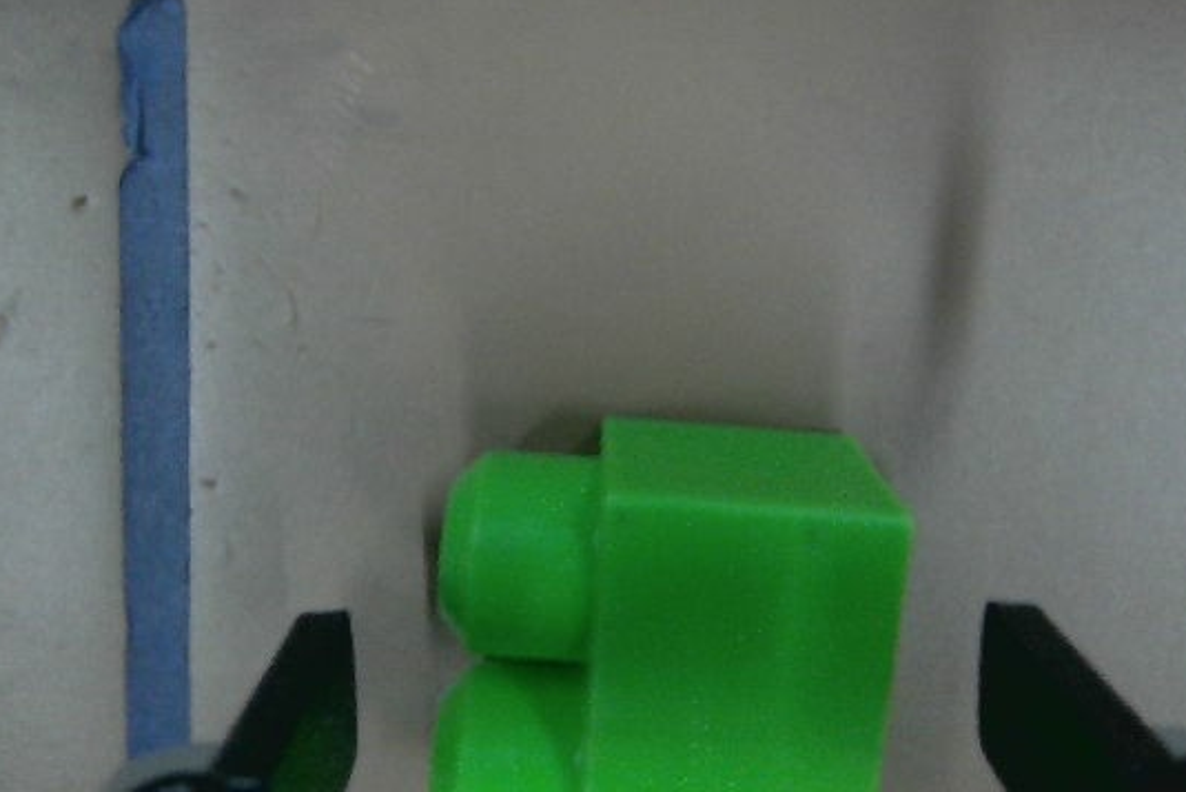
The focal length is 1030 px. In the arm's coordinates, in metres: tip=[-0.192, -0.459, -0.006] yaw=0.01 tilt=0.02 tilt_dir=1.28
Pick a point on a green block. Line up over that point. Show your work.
Green block: pixel (677, 604)
Spot straight below the gripper: (661, 631)
Offset right in the picture ≈ -0.001 m
Offset up in the picture ≈ 0.019 m
Picture right, in the arm's axes = (cos(yaw), sin(yaw)) = (cos(0.01), sin(0.01)) = (1.000, 0.010)
Picture up, in the arm's axes = (-sin(yaw), cos(yaw)) = (-0.010, 1.000)
Move = offset right × picture right + offset up × picture up = -0.001 × (1.000, 0.010) + 0.019 × (-0.010, 1.000) = (-0.001, 0.019) m
Goal = tip + move = (-0.192, -0.459) + (-0.001, 0.019) = (-0.193, -0.440) m
Distance to move = √((-0.001)² + 0.019²) = 0.019 m
Lined up to begin with (within 0.02 m)? 0.019 < 0.02, so yes
